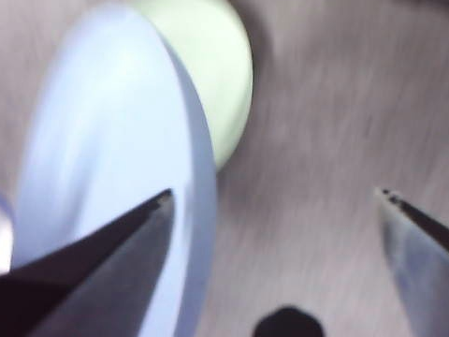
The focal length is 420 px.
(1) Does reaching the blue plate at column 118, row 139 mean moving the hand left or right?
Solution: left
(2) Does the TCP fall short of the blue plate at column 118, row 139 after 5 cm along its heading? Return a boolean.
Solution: true
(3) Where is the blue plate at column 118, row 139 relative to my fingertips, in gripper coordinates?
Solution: 9.1 cm to the left, 2.2 cm down, 9.8 cm forward
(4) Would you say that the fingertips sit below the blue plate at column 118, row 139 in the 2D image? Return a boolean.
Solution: true
